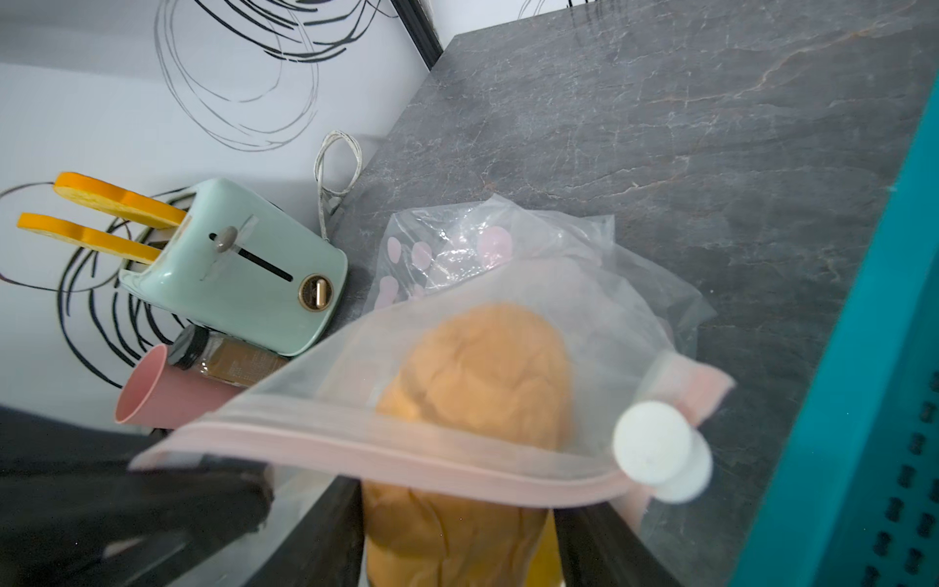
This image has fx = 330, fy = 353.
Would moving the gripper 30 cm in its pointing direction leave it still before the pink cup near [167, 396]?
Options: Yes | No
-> No
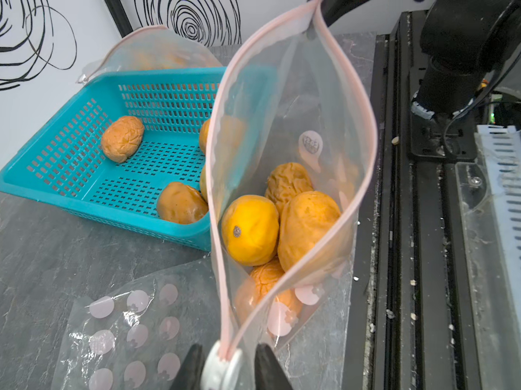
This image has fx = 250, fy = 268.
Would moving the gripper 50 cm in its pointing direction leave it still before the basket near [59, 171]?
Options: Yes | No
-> No
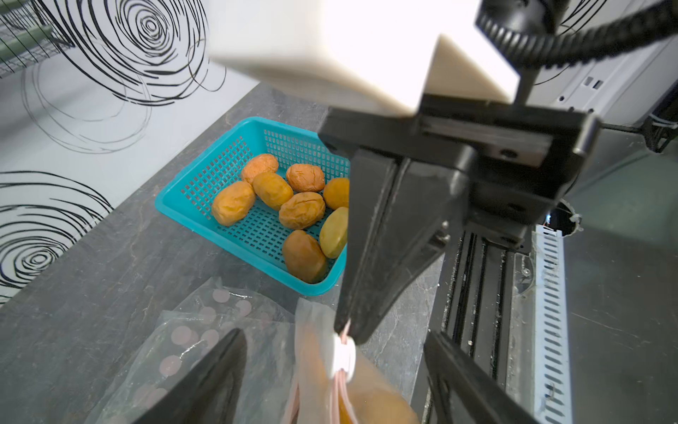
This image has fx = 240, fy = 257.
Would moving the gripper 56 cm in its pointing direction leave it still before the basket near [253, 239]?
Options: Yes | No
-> No
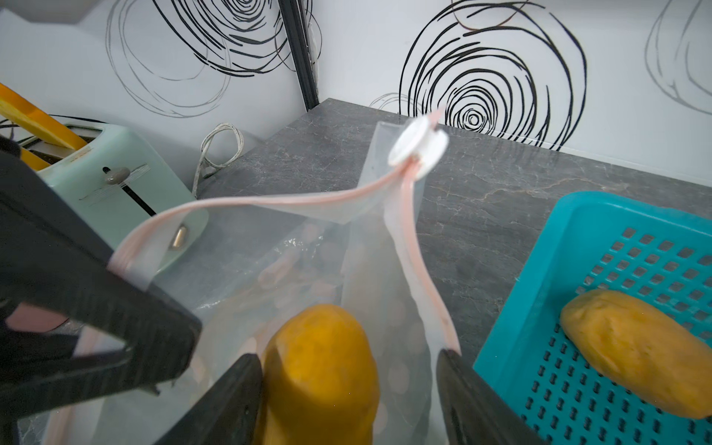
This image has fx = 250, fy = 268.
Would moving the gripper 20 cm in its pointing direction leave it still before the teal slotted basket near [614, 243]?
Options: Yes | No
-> No
